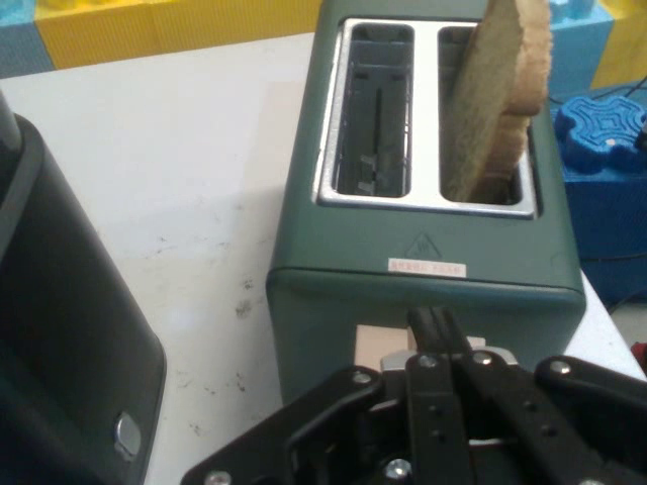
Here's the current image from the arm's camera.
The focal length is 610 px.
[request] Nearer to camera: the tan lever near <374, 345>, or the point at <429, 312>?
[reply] the point at <429, 312>
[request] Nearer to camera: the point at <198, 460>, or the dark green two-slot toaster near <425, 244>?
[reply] the dark green two-slot toaster near <425, 244>
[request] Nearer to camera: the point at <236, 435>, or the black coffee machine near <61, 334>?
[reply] the black coffee machine near <61, 334>
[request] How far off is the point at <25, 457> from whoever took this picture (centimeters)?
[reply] 26 cm
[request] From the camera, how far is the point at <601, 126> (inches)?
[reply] 33 in
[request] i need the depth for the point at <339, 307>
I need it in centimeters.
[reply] 25 cm
